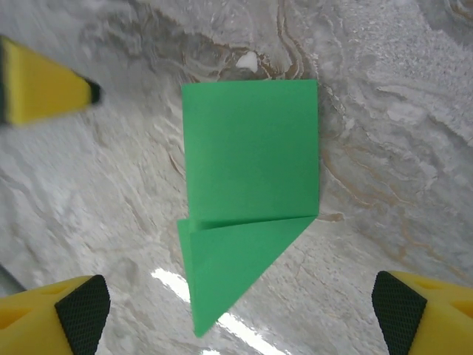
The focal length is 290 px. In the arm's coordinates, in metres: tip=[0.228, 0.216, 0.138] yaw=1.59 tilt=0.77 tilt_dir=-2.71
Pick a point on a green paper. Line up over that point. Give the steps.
Green paper: pixel (252, 131)
Going straight down, the gripper lands at: (304, 266)
Offset right in the picture ≈ -0.023 m
Offset up in the picture ≈ 0.092 m
Picture right, in the arm's axes = (cos(yaw), sin(yaw)) = (cos(1.59), sin(1.59)) = (-0.019, 1.000)
Picture up, in the arm's axes = (-sin(yaw), cos(yaw)) = (-1.000, -0.019)
Move = offset right × picture right + offset up × picture up = -0.023 × (-0.019, 1.000) + 0.092 × (-1.000, -0.019) = (-0.092, -0.025) m
Goal = tip + move = (0.228, 0.216) + (-0.092, -0.025) = (0.136, 0.191) m
Distance to move = √((-0.092)² + (-0.025)²) = 0.095 m
Lined up before the move (within 0.02 m)? 0.095 ≥ 0.02, so no
